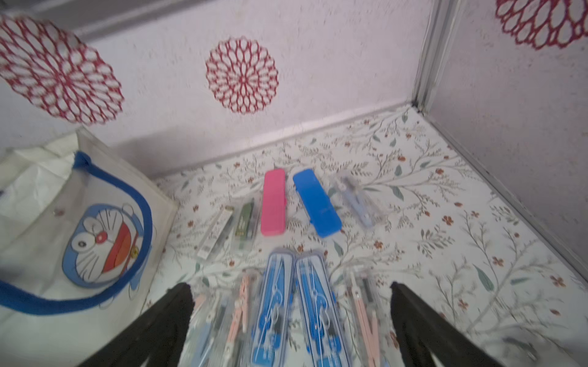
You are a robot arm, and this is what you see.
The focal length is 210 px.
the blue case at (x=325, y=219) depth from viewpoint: 39.7 cm
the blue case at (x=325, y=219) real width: 5.3 cm
